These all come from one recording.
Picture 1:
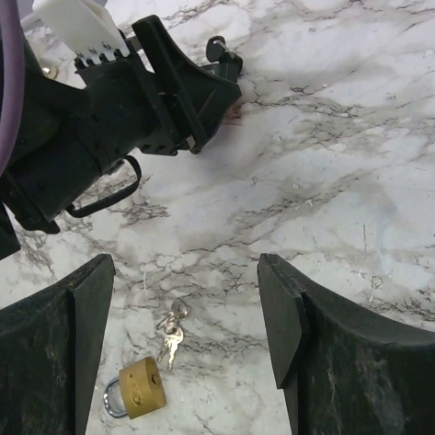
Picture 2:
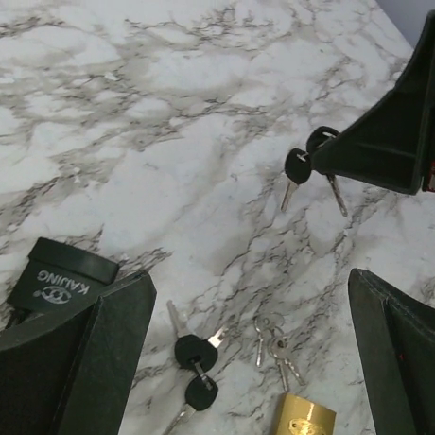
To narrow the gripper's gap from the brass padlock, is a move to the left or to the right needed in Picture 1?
left

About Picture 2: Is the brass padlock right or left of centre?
right

